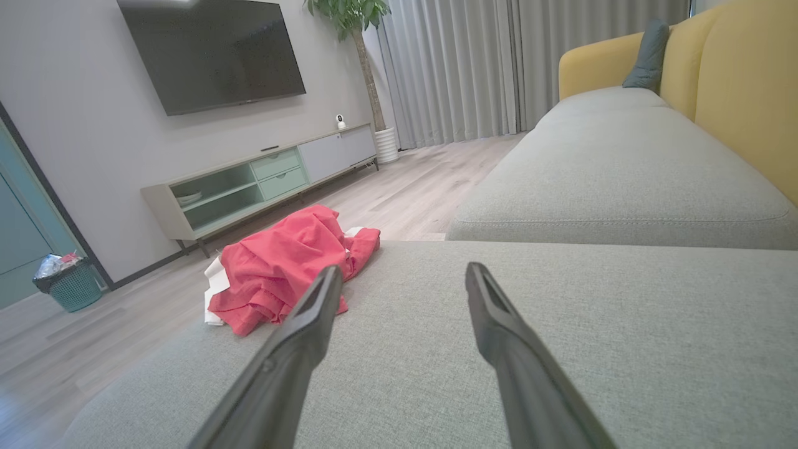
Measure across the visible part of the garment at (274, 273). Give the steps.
Actual size ≈ 25.4 cm
Edge pixels: (207, 308), (365, 228)
Size in pixels = sqrt((365 - 207)^2 + (308 - 228)^2) = 177 px
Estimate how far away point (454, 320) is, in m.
0.289
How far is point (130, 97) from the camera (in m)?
1.818
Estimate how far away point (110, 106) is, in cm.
174.1
